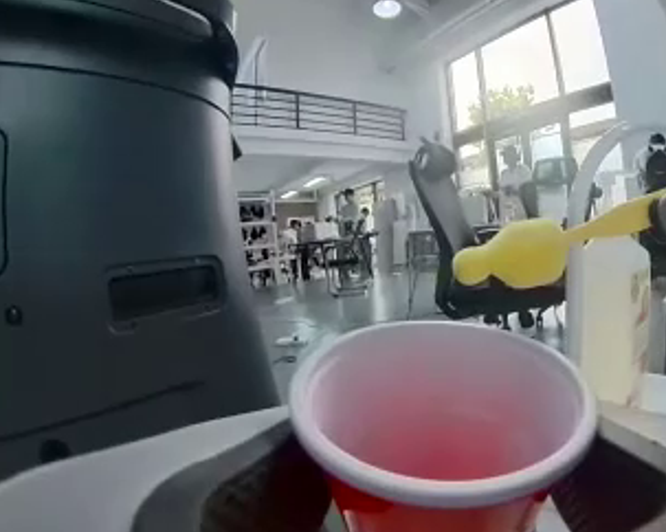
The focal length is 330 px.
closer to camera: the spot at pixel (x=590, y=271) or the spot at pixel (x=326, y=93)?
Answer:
The spot at pixel (x=590, y=271) is closer.
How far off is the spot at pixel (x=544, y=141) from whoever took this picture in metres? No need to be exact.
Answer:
I'd estimate 4.2 metres.
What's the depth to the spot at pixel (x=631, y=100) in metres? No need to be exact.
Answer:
2.8 metres.
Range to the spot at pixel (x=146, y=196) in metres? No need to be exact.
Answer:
Depth: 0.3 metres.
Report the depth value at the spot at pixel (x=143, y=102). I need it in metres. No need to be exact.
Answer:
Depth: 0.3 metres.
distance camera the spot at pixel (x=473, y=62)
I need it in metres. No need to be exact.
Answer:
5.0 metres.
